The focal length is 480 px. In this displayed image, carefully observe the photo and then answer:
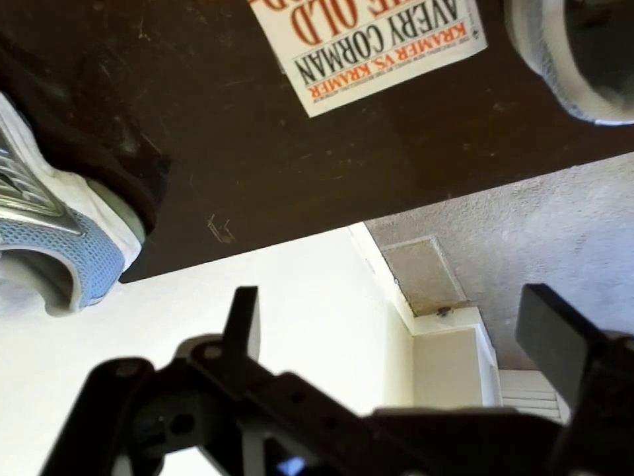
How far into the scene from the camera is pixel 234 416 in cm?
9.8

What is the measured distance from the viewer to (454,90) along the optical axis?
1.082 feet

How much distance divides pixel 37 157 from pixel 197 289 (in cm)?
37.0

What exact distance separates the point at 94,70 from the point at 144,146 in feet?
0.222

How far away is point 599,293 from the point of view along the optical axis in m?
1.578

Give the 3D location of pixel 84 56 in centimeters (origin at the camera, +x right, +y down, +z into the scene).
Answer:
(-16.9, -13.2, 34.8)

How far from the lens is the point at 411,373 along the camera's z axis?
1.626 metres

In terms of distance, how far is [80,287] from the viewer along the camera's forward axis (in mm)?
381

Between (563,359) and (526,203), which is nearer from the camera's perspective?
(563,359)

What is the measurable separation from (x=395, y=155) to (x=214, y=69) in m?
0.146

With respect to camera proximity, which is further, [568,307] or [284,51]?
[284,51]

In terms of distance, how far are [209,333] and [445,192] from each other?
1.527 ft

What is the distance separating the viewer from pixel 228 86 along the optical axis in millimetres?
348

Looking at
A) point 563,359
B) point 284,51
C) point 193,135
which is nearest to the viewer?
point 563,359

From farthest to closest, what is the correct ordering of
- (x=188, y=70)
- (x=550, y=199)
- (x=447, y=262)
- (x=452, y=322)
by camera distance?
(x=452, y=322)
(x=447, y=262)
(x=550, y=199)
(x=188, y=70)

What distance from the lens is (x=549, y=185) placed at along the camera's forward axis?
4.294 ft

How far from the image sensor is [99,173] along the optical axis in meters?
0.424

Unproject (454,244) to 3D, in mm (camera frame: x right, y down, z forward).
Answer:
(422, 22, 1505)

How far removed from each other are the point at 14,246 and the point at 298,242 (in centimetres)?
74.3

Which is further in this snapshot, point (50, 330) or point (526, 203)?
point (526, 203)

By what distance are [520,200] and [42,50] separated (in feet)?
4.132

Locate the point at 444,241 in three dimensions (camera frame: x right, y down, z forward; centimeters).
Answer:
(38.8, 1.1, 149.7)

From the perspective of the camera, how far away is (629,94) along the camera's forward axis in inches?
8.83
